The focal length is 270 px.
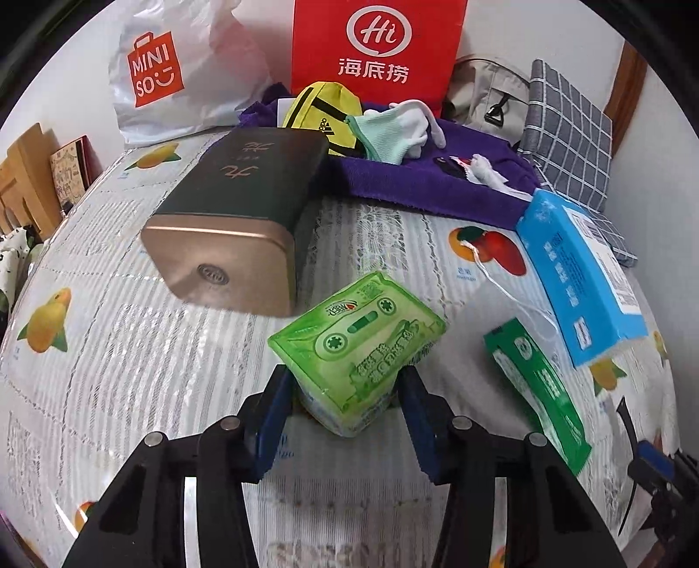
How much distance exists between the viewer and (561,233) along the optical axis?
166mm

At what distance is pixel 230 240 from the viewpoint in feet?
0.340

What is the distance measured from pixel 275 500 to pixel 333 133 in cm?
29.7

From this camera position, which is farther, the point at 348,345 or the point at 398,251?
the point at 398,251

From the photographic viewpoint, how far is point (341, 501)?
0.330 ft

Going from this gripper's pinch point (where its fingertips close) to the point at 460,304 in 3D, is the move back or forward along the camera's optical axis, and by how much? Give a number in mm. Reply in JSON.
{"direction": "forward", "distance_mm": 42}

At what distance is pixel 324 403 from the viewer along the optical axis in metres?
0.100

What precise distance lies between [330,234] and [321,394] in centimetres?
12.7

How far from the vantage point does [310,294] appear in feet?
0.536

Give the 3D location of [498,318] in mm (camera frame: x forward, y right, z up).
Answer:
(170, 109, -11)

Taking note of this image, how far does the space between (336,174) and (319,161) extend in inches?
1.80

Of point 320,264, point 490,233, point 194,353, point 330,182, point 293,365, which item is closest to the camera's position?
point 293,365

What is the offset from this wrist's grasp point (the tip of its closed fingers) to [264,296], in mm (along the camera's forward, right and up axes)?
(5, -41, 39)

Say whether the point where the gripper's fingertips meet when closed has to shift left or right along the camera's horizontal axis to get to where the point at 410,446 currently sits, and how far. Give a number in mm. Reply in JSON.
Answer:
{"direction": "right", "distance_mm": 33}

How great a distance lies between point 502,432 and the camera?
12.4 cm

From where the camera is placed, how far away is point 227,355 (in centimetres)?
13.5

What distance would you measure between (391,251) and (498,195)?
4.95 inches

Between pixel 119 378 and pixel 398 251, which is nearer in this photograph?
pixel 119 378

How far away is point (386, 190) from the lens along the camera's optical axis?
0.201 m

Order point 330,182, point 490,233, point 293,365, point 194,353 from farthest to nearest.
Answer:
1. point 490,233
2. point 330,182
3. point 194,353
4. point 293,365

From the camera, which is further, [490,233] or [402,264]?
[490,233]

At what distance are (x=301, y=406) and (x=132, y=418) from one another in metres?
0.099

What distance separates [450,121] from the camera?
1.132ft

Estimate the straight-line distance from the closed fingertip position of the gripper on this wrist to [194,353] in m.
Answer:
0.085

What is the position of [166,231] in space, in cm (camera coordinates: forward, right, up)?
(10.0, -8.2, 3.3)

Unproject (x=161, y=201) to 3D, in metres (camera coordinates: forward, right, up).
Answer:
(0.200, -0.176, 0.098)

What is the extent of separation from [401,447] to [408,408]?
1.45 inches
